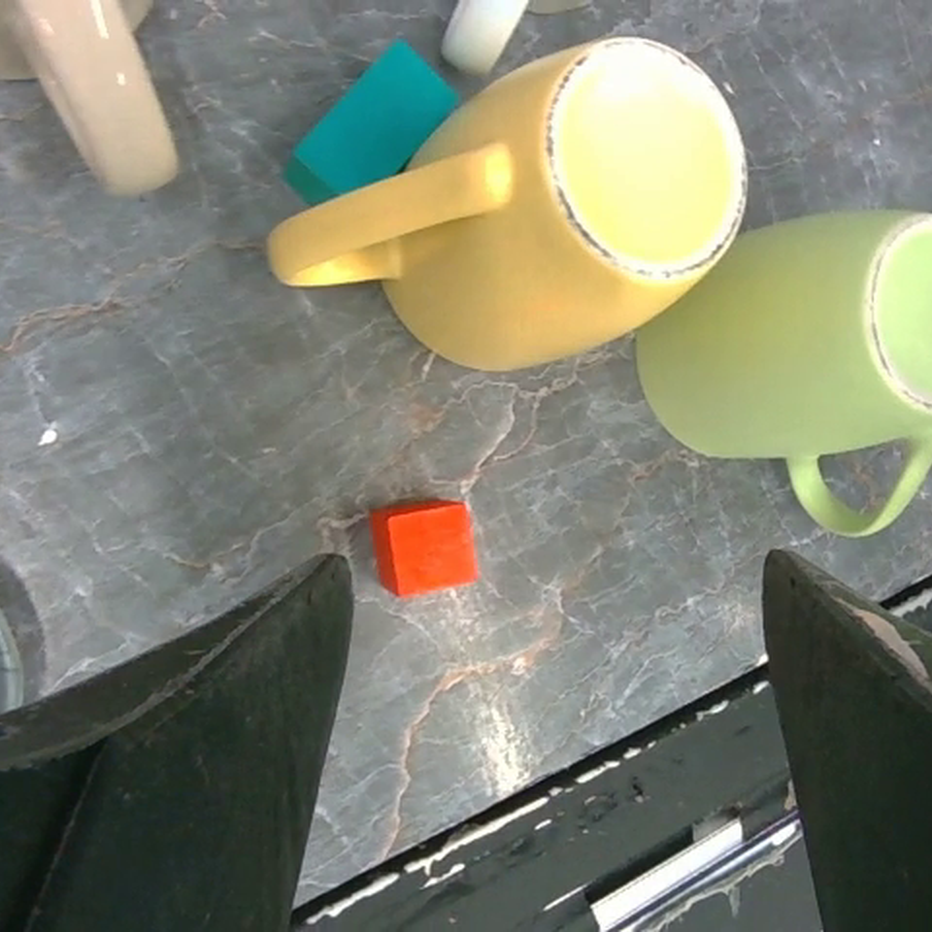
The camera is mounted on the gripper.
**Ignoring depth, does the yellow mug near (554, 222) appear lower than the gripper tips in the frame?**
nope

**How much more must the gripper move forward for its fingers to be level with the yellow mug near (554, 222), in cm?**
8.1 centimeters

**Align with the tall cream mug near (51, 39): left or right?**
left

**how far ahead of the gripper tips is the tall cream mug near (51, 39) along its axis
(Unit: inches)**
3.5 inches

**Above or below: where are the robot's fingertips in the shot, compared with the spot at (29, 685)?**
above

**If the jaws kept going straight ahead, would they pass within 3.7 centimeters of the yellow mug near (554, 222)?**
yep

